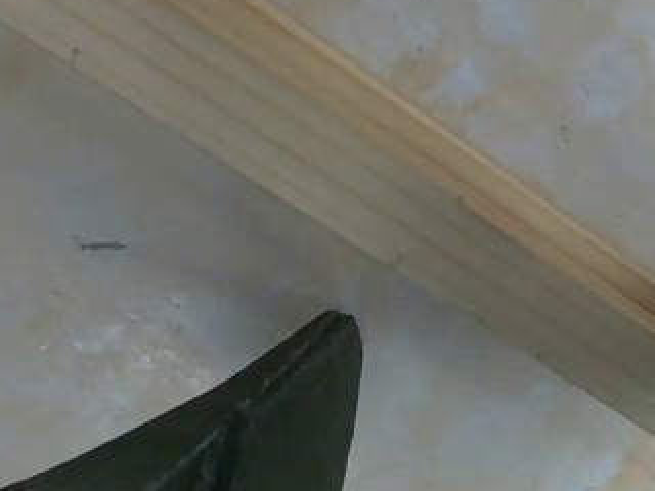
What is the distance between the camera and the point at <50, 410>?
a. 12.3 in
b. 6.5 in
b.
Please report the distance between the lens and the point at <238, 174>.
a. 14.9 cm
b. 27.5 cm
a.
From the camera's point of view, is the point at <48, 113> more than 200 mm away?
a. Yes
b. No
b.
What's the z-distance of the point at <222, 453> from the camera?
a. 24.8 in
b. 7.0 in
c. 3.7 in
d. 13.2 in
c.
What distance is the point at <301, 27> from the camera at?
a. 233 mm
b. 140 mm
b.
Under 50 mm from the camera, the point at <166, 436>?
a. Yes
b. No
b.
